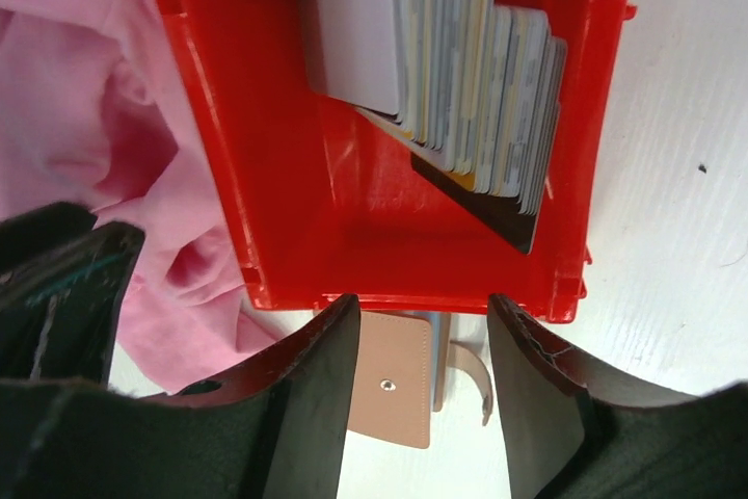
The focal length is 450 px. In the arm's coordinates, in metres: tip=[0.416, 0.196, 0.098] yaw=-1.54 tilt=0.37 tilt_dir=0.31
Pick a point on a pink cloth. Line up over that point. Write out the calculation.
Pink cloth: pixel (94, 137)
Where the gripper would land: (442, 197)
Gap right in the image ≈ -0.125 m
Gap up in the image ≈ 0.043 m
Image right, in the arm's axes = (cos(yaw), sin(yaw)) = (cos(-1.54), sin(-1.54)) = (0.031, -1.000)
Image up, in the arm's axes = (-sin(yaw), cos(yaw)) = (1.000, 0.031)
Move = gap right × image right + gap up × image up = -0.125 × (0.031, -1.000) + 0.043 × (1.000, 0.031) = (0.039, 0.126) m
Target = tip + move = (0.416, 0.196) + (0.039, 0.126) = (0.455, 0.322) m
Length of the move = √(0.039² + 0.126²) = 0.132 m
Lined up before the move (within 0.02 m)? 0.132 ≥ 0.02, so no
